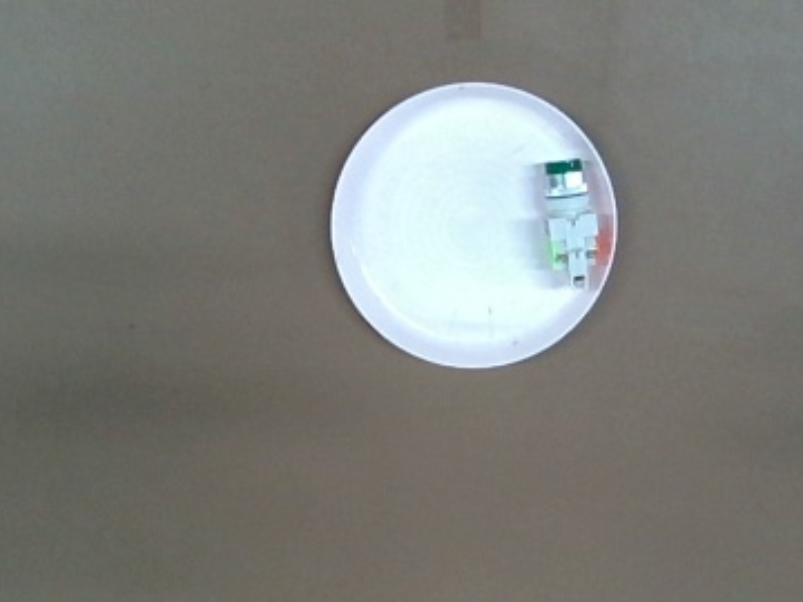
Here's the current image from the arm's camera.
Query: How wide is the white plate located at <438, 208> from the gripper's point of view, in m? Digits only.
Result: 0.187
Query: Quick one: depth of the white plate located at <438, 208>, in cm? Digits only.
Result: 57.0
